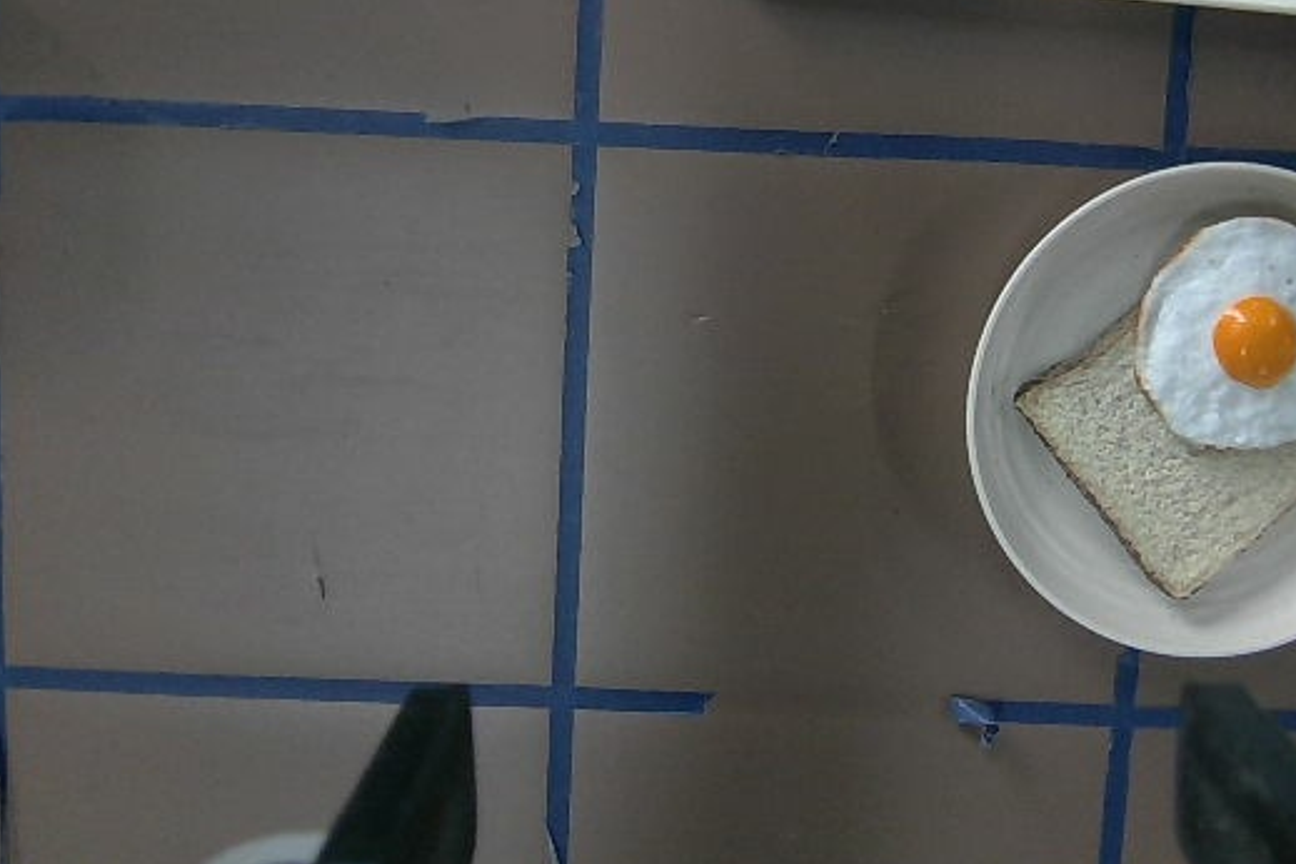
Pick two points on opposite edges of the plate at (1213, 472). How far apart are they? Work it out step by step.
Physical size ≈ 20.2 cm
Edges: (1213, 163), (1213, 655)
Apparent size = 655 - 163 = 492 px
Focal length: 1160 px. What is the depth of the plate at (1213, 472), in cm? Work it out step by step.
Distance from the camera = focal length × physical size / apparent size = 1160 × 20.2 / 492 = 47.6 cm
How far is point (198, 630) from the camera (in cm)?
49.2
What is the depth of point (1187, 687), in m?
0.50
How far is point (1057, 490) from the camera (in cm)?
48.0
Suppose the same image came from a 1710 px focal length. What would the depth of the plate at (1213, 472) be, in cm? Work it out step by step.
Distance from the camera = focal length × physical size / apparent size = 1710 × 20.2 / 492 = 70.2 cm
